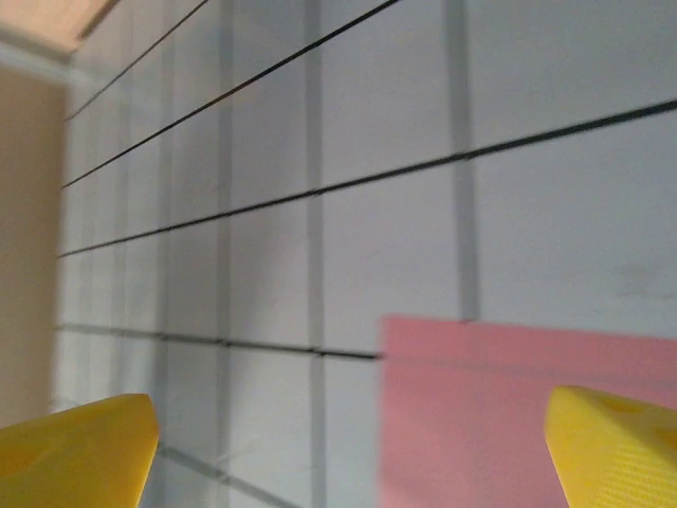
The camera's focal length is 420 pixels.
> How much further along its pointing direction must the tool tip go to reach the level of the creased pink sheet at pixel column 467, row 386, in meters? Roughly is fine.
0.08
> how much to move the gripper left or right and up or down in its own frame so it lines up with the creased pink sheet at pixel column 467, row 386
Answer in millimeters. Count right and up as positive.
[58, -68]
